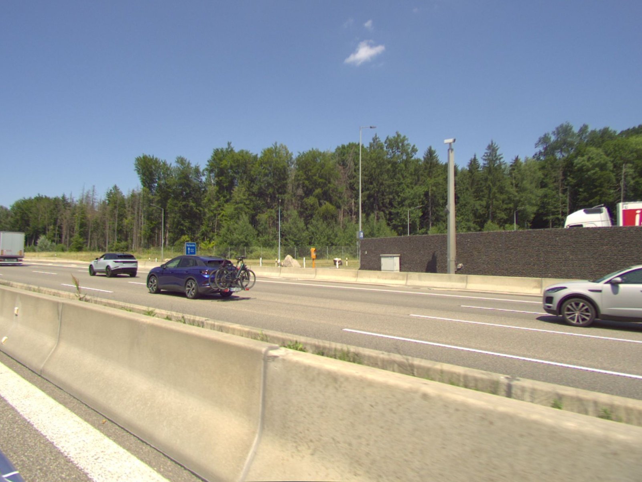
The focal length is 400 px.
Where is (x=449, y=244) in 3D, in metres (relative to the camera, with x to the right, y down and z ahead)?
(7.58, 0.20, 24.34)

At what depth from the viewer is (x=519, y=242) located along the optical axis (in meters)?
24.3

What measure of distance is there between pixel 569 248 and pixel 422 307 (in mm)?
13375

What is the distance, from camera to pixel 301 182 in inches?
3080

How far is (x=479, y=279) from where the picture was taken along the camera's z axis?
861 inches

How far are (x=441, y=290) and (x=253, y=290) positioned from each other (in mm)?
13019

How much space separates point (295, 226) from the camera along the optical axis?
69.4m

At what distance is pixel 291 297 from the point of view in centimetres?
1322

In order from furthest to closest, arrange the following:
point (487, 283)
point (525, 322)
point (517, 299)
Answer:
1. point (487, 283)
2. point (517, 299)
3. point (525, 322)

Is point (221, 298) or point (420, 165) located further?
point (420, 165)

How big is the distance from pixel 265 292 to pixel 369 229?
60432 mm

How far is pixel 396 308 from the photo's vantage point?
45.0 feet

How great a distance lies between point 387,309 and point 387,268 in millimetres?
16378

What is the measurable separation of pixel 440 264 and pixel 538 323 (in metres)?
16.5

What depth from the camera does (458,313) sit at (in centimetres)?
1262

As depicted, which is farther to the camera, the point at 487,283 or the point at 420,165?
the point at 420,165

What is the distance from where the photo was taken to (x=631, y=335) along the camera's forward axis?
9778 mm

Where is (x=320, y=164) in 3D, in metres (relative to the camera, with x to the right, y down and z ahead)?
(-0.16, -14.21, 76.04)

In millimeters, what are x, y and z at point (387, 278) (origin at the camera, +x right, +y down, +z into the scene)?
(4124, 2278, 25142)

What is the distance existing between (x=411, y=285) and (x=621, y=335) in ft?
47.6

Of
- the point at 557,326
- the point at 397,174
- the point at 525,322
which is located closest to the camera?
the point at 557,326

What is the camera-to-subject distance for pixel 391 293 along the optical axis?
20.3 metres
